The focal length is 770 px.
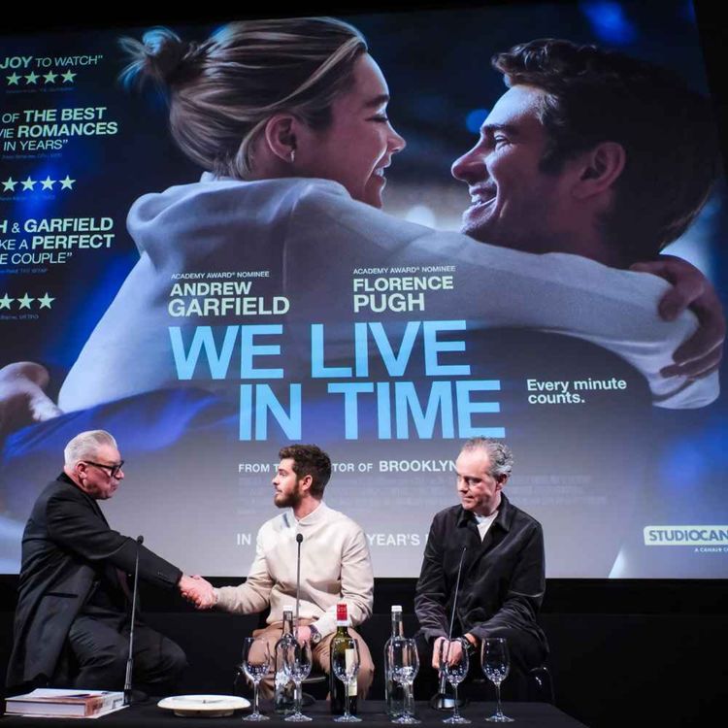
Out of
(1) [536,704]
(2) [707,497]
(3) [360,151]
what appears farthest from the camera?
(3) [360,151]

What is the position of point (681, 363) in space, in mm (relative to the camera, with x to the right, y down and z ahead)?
(1443, -2, 3477)

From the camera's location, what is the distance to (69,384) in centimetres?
368

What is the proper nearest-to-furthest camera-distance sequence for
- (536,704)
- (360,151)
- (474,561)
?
1. (536,704)
2. (474,561)
3. (360,151)

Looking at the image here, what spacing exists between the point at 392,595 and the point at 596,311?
5.27 ft

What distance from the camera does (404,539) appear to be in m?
3.43

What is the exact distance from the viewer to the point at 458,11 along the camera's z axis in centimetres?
416

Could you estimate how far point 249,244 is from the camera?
3.83 m

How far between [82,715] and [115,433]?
204cm

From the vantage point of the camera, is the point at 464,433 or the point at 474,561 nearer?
the point at 474,561

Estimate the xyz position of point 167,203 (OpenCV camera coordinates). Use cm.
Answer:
(-101, -83, 394)

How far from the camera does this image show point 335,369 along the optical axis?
3.63 metres

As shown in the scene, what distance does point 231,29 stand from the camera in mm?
4250

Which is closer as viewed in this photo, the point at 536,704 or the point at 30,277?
the point at 536,704

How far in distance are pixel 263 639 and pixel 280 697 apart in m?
0.70

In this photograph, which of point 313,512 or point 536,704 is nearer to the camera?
point 536,704

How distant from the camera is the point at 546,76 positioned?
3.93 metres

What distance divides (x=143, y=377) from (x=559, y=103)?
248 centimetres

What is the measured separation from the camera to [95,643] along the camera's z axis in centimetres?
253

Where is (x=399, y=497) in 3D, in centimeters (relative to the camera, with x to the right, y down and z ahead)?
(16, 60, 346)

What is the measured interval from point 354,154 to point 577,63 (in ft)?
4.07

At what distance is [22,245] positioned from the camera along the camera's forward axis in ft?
12.9

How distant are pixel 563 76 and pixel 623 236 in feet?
3.07
